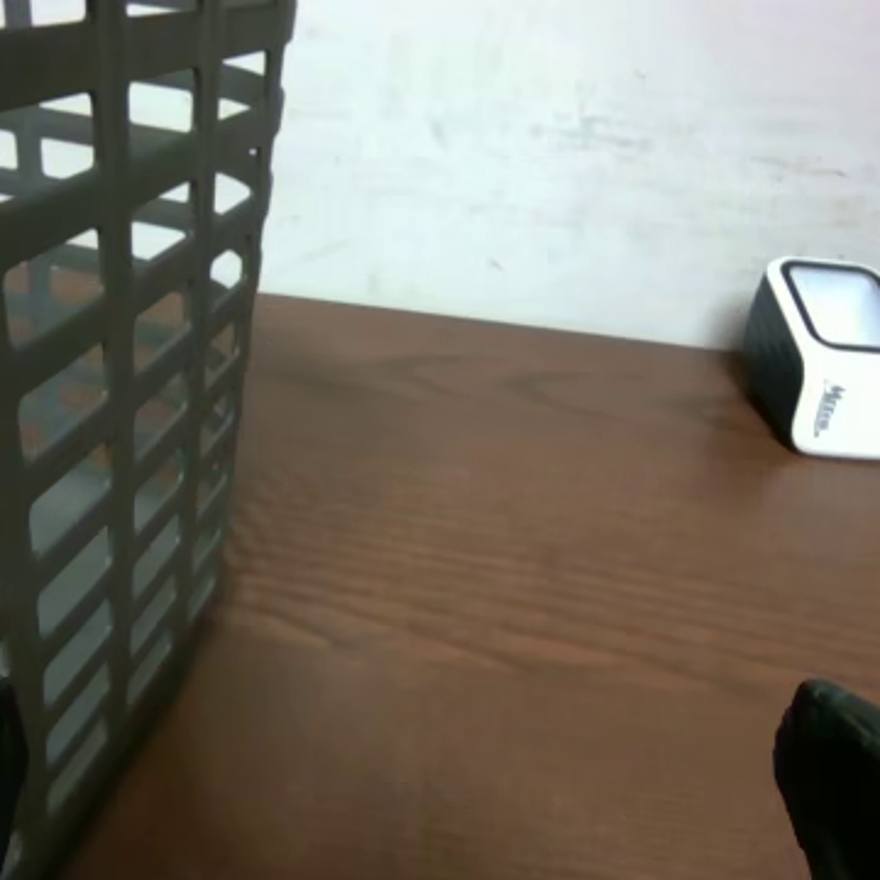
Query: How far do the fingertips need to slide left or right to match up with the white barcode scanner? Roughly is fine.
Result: 26 cm to the right
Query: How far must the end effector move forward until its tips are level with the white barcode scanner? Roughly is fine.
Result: 36 cm
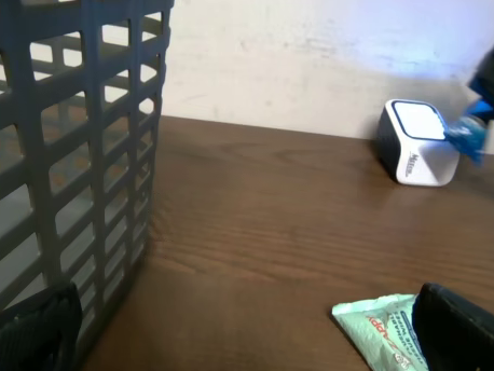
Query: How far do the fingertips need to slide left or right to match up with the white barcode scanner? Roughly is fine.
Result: 24 cm to the right
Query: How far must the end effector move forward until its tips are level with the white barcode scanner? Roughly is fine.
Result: 37 cm
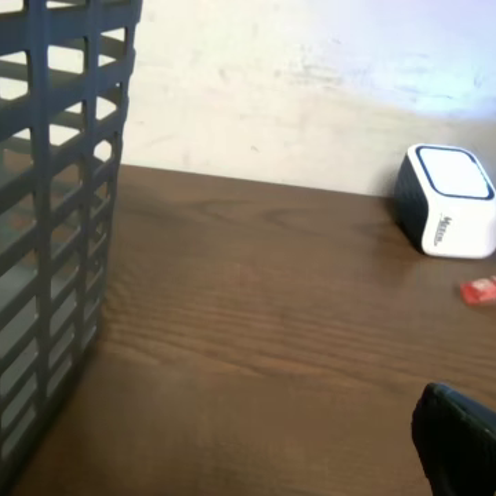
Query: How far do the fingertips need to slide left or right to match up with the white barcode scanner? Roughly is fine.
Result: 26 cm to the right
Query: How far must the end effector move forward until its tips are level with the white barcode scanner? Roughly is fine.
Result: 36 cm
